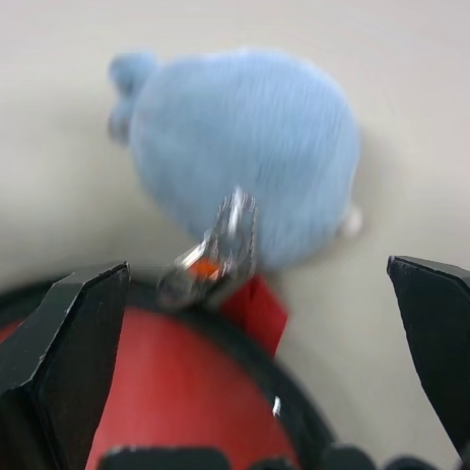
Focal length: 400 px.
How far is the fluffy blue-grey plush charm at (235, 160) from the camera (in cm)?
15.0
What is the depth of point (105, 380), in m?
0.083
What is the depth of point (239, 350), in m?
0.134
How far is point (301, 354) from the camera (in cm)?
14.4
